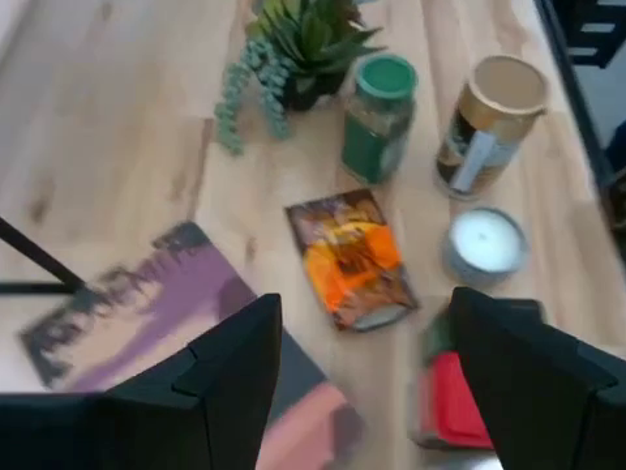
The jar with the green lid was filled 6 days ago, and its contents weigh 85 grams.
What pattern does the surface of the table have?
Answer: The table has a light wood grain with darker knots and streaks.
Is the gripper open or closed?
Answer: The gripper is open, with a gap between its two black fingers.
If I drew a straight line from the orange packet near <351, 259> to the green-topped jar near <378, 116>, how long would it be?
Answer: 11.1 centimeters
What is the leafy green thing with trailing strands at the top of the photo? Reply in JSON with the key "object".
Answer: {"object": "plant"}
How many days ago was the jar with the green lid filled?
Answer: The jar with the green lid was filled 6 days ago.
